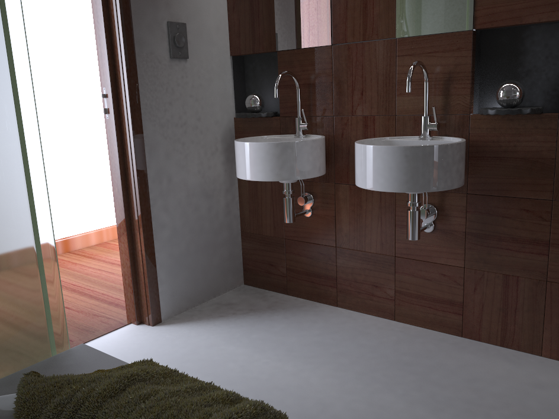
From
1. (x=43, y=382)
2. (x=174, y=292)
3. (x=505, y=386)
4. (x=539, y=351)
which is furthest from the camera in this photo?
(x=174, y=292)

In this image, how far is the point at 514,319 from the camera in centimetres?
212

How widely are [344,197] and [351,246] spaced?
0.78 feet

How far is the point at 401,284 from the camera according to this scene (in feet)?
7.89

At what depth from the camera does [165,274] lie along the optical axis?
2559 mm

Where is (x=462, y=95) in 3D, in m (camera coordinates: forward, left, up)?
(2.07, -0.72, 0.45)

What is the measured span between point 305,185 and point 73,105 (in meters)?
2.09

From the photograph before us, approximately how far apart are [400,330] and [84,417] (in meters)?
1.68

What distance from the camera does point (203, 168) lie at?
2.69m

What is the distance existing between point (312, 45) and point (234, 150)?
0.73 meters

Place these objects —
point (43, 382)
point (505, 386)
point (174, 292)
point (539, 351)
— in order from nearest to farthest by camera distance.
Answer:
point (43, 382), point (505, 386), point (539, 351), point (174, 292)

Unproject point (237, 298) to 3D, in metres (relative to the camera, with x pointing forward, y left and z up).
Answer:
(2.83, 0.23, -0.48)

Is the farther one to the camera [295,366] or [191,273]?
[191,273]

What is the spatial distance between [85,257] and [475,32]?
113 inches

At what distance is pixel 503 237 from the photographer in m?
2.08

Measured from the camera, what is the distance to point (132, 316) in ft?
8.36

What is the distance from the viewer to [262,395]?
1.90 metres

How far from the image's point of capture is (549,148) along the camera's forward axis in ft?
6.29

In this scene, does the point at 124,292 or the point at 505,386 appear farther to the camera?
the point at 124,292

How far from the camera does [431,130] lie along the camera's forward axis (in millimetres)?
2119

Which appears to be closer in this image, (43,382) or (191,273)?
(43,382)

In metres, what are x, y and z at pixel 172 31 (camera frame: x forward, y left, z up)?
(2.43, 0.50, 0.82)

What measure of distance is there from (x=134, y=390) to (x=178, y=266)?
163 centimetres
